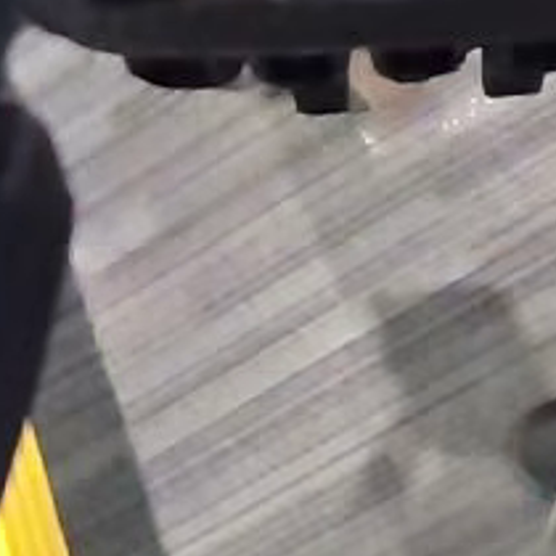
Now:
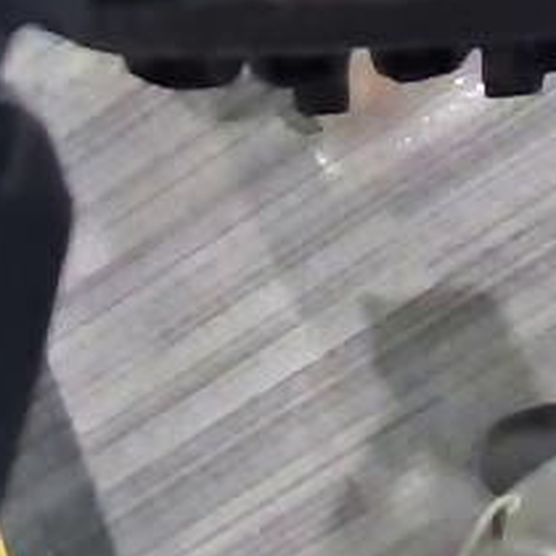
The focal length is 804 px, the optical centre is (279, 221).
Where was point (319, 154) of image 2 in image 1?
[364, 134]
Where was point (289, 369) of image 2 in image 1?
[330, 346]
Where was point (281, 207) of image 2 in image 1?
[325, 186]
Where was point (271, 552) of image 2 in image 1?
[307, 525]
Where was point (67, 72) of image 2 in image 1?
hidden
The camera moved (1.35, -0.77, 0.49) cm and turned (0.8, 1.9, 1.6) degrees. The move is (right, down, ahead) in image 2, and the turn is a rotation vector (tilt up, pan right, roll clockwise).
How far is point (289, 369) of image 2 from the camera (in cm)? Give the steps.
Same point in image 1: (330, 346)
Lens distortion: small
With the camera's turn undone = (330, 346) rotated by (-0.8, -1.9, -1.6) degrees = (307, 356)
Shift in x = 307 - 289 = 18 px
Pixels from centre = 307 - 279 = 28 px
Depth = (focal length * move right - pixels from centre * move ahead) / shift = (804 * 1.35 - 28 * 0.49) / 18 = (1085.4 - 13.72) / 18 = 1071.68 / 18 = 59.5 cm
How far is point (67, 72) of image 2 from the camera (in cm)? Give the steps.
Same point in image 1: hidden, so can't triangulate
Depth by eye: about 70.9 cm
